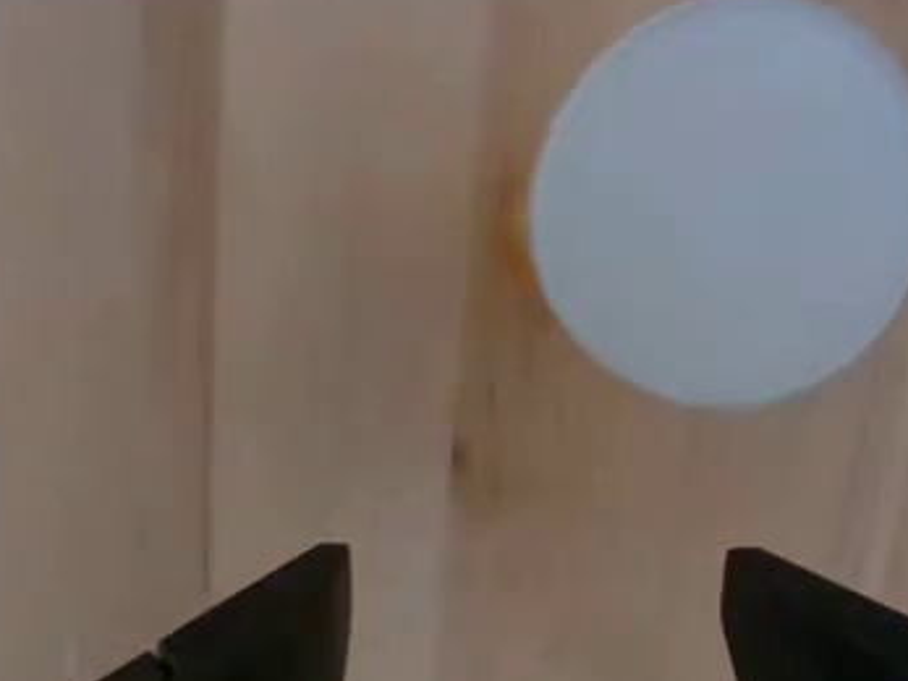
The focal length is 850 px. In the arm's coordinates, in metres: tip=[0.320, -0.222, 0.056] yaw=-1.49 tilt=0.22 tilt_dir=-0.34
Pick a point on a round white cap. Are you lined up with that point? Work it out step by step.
Round white cap: at (733, 197)
Going straight down, the gripper lands at: (494, 493)
Gap right in the image: about 0.019 m
Gap up in the image: about 0.049 m
Image right, in the arm's axes = (cos(yaw), sin(yaw)) = (cos(-1.49), sin(-1.49)) = (0.081, -0.997)
Image up, in the arm's axes = (-sin(yaw), cos(yaw)) = (0.997, 0.081)
Move = gap right * image right + gap up * image up = 0.019 * (0.081, -0.997) + 0.049 * (0.997, 0.081) = (0.050, -0.015) m
Target = tip + move = (0.320, -0.222) + (0.050, -0.015) = (0.370, -0.237) m
Distance to move = sqrt(0.050^2 + (-0.015)^2) = 0.052 m
Lined up (within 0.02 m)? 0.052 >= 0.02, so no
